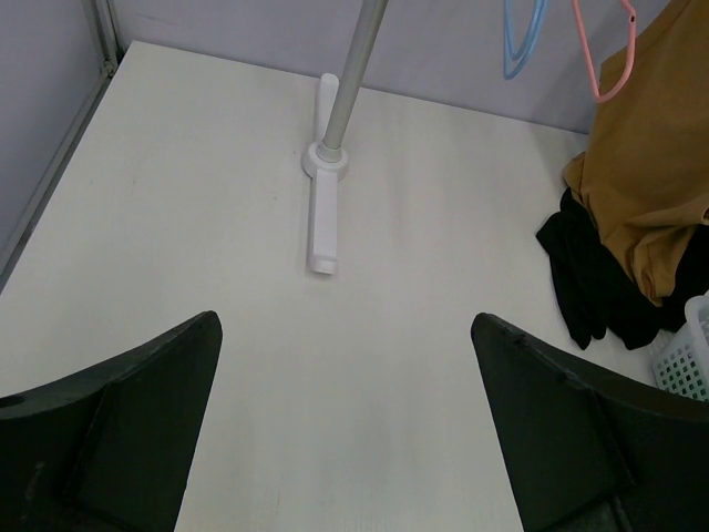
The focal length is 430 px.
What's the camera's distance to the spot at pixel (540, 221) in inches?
25.6
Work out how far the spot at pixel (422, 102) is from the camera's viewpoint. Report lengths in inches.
29.3
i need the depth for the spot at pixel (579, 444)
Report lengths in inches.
3.3
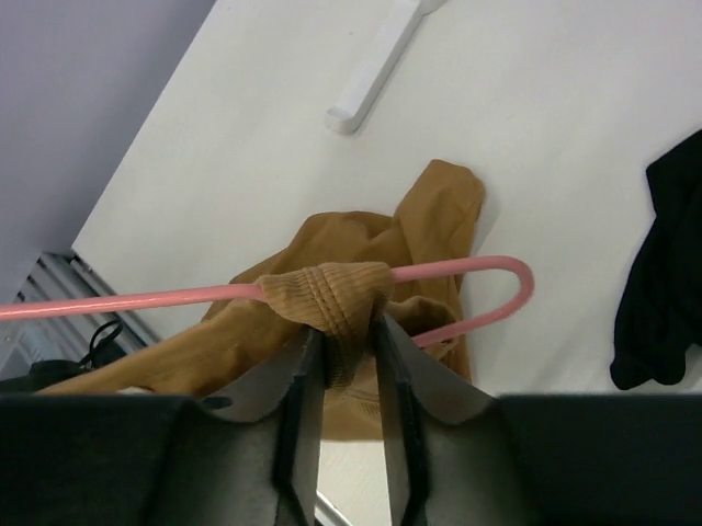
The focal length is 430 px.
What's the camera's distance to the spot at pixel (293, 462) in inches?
2.7
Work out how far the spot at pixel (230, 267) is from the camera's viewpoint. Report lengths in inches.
19.6
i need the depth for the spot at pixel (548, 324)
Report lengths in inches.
13.9
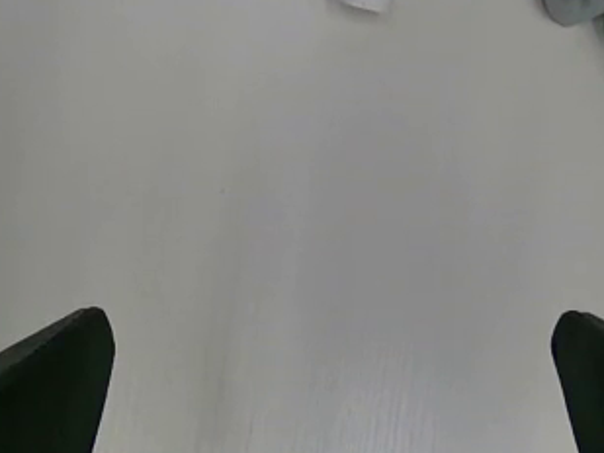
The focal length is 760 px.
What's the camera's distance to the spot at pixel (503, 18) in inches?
17.7
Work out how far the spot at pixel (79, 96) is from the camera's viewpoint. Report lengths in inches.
16.1
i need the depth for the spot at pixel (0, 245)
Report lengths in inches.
15.4
